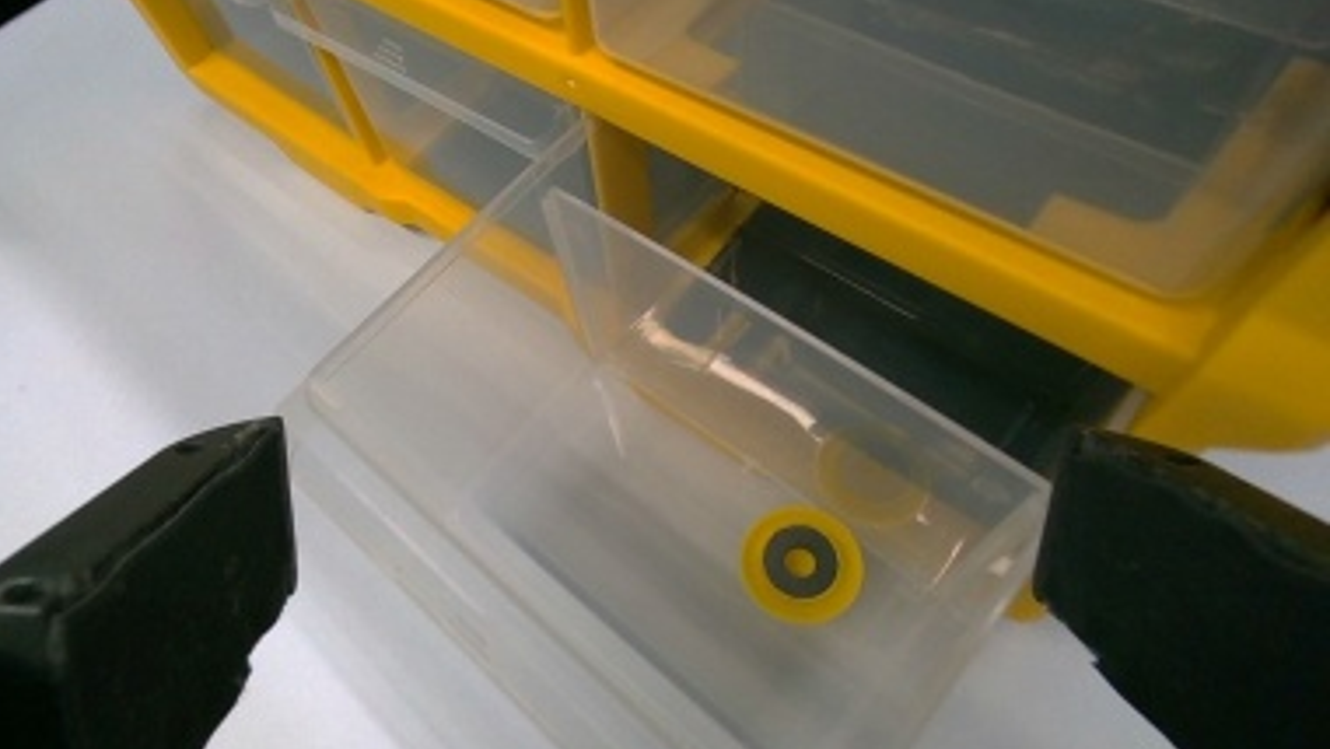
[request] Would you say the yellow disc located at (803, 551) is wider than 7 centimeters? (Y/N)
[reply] N
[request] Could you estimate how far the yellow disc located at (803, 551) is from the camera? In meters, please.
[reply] About 0.188 meters.
